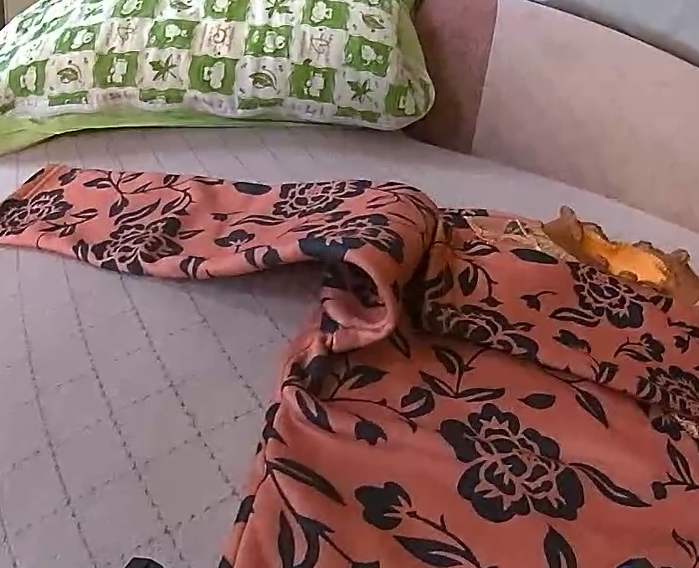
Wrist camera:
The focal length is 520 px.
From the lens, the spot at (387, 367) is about eleven inches away.
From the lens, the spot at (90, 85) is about seventeen inches away.
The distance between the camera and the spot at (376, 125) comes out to twenty-one inches.
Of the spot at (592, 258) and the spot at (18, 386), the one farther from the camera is the spot at (592, 258).
